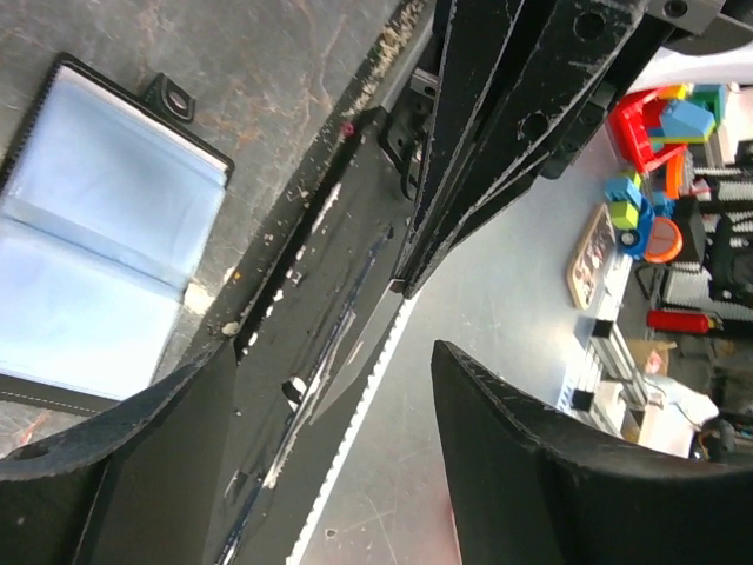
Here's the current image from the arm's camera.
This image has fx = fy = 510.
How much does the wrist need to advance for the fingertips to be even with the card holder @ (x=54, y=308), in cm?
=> Around 6.0 cm
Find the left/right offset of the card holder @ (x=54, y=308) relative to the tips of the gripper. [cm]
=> Left 12.9 cm
